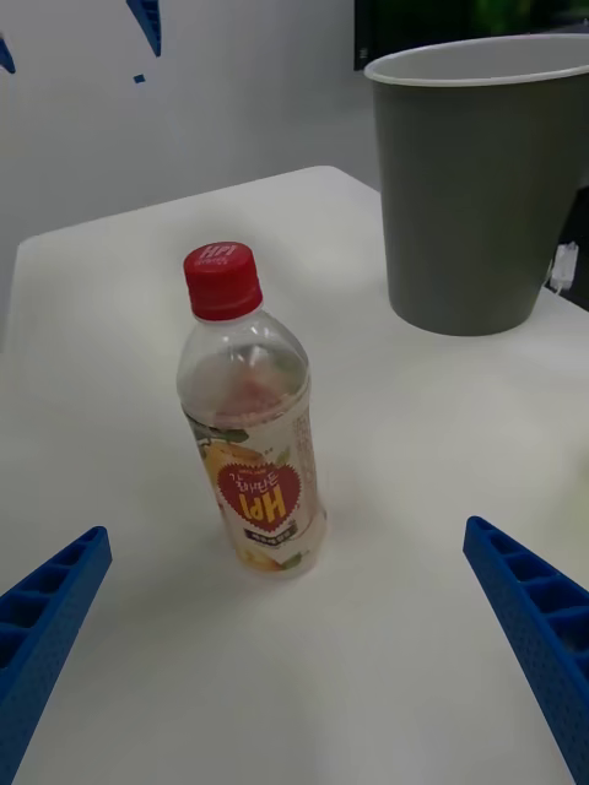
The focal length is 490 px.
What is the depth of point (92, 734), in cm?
25.1
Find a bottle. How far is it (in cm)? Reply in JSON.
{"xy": [244, 390], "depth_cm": 21.5}
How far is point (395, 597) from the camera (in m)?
0.295
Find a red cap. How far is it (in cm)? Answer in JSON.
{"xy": [217, 282], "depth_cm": 19.3}
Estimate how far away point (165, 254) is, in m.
0.728
